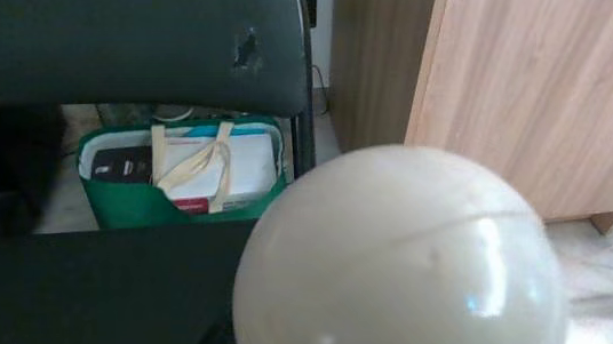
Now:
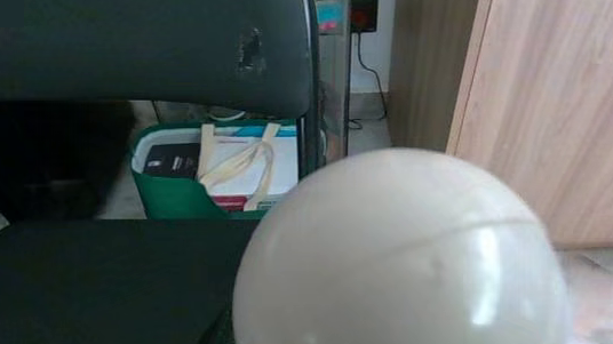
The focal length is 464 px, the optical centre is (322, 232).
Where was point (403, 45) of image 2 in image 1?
[346, 40]
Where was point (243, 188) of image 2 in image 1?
[203, 189]
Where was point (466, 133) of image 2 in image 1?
[422, 124]
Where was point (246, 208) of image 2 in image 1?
[211, 210]
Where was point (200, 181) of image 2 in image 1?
[157, 185]
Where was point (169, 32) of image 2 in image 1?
[159, 32]
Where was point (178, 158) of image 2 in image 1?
[129, 162]
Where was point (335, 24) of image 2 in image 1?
hidden
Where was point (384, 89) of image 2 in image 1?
[326, 84]
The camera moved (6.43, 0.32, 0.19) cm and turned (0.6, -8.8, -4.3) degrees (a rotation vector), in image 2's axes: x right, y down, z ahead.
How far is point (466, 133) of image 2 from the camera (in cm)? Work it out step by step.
Same point in image 1: (422, 124)
Lens distortion: small
Corrected for the turn = (422, 124) rotated by (-0.6, 8.8, 4.3) degrees = (508, 135)
Shift in x = 508 - 466 = 42 px
Pixels from centre = 508 - 322 = 186 px
Depth = (focal length * move right - pixels from centre * move ahead) / shift = (464 * 6.43 - 186 * 0.19) / 42 = (2983.52 - 35.34) / 42 = 2948.18 / 42 = 70.2 cm
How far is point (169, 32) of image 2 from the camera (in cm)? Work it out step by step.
Same point in image 1: (159, 32)
Lens distortion: small
Corrected for the turn = (159, 32) rotated by (-0.6, 8.8, 4.3) degrees = (250, 37)
Shift in x = 250 - 169 = 81 px
Pixels from centre = 250 - 322 = -72 px
Depth = (focal length * move right - pixels from centre * move ahead) / shift = (464 * 6.43 - (-72) * 0.19) / 81 = (2983.52 - (-13.68)) / 81 = 2997.2 / 81 = 37.0 cm
